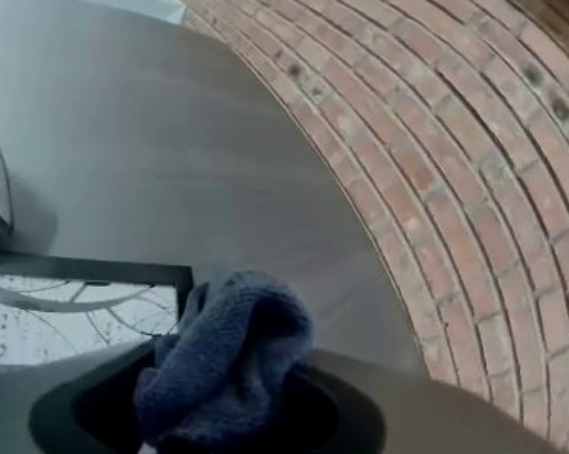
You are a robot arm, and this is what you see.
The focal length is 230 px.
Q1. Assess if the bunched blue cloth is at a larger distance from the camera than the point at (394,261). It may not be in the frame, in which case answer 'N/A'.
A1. no

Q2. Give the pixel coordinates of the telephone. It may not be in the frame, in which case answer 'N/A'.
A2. N/A

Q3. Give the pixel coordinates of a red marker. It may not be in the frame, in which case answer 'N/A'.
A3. N/A

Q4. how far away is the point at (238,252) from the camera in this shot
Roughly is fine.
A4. about 23 cm

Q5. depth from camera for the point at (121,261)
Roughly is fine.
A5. about 14 cm

